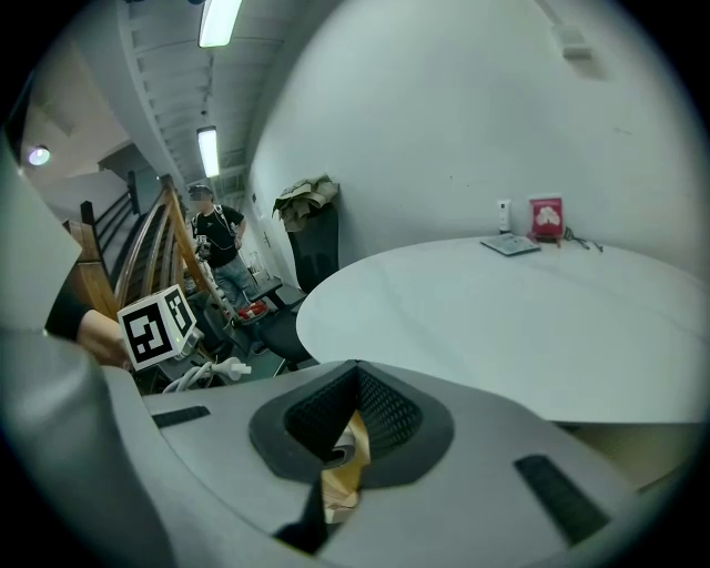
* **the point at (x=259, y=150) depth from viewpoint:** 1.579 metres.
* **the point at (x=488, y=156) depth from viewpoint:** 0.361 metres.
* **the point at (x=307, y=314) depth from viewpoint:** 0.341 metres.
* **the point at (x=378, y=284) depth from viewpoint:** 0.383 metres.
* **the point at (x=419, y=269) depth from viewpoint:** 0.397 metres.
